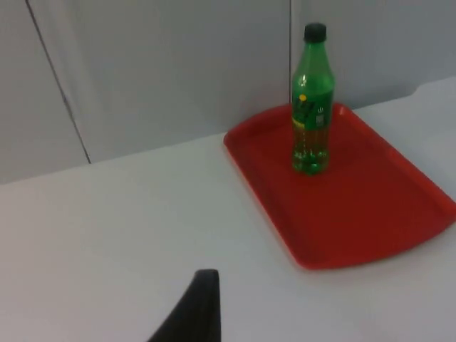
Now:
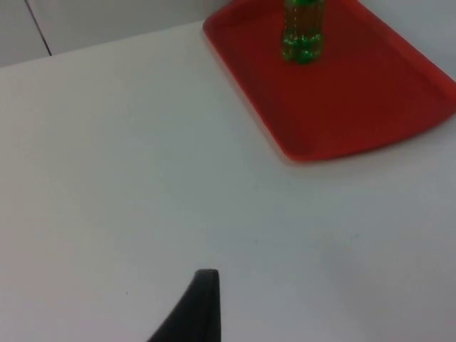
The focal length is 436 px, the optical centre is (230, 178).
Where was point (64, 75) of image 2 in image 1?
[101, 183]
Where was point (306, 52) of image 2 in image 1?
[314, 165]
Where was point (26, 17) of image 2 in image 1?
[72, 134]
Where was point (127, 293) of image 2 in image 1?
out of view
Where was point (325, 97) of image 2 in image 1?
[333, 207]
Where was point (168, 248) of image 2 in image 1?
out of view
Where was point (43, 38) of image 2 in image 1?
[85, 150]
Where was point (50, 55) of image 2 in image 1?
[90, 163]
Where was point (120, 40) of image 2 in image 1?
[151, 150]
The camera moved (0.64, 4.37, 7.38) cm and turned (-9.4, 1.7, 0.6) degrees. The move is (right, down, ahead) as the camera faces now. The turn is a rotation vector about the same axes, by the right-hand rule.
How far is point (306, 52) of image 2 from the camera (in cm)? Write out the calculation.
Match in image 1: (314, 165)
Lens distortion: small
Without the rotation = (314, 165) rotated by (9.4, -1.7, -0.6) degrees = (302, 92)
Parallax in y = 92 - 52 = 40 px
Pixels from centre = 92 - 178 = -86 px
Depth = (focal length · move down - pixels from centre · move ahead) / parallax = (436 · 4.37 - (-86) · 7.38) / 40 = (1905.32 - (-634.68)) / 40 = 2540 / 40 = 63.5 cm
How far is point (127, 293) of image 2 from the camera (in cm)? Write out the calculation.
Match in image 1: out of view, so can't triangulate
Depth ≈ 43.4 cm
